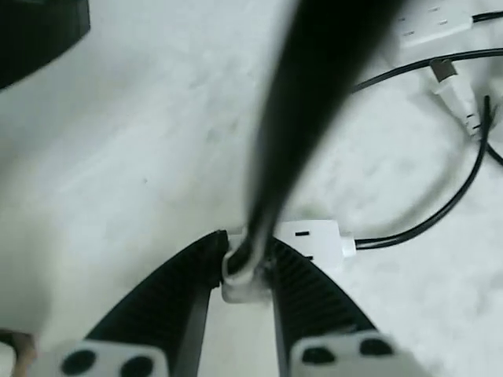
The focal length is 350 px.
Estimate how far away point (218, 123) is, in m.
0.221
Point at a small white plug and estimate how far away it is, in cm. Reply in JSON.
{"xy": [454, 90], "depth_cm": 20.5}
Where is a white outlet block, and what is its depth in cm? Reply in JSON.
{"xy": [428, 29], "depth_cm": 21.3}
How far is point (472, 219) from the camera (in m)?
0.189
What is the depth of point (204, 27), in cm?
25.1
